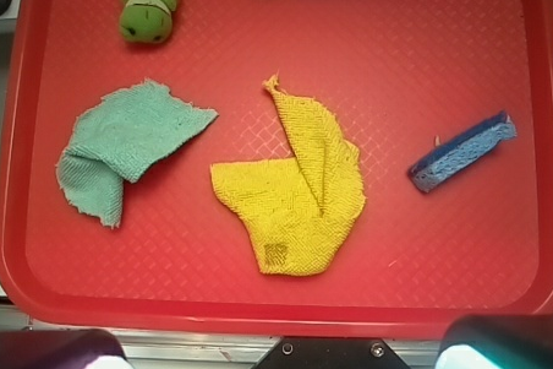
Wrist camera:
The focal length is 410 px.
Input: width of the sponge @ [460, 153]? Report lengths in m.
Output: 0.02 metres.
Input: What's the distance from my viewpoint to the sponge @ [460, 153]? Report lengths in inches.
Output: 10 inches.
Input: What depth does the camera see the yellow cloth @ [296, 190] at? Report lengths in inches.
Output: 11 inches.
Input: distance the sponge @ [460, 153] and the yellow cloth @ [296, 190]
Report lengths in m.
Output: 0.11 metres.
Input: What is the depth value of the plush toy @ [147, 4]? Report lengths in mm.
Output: 283 millimetres.
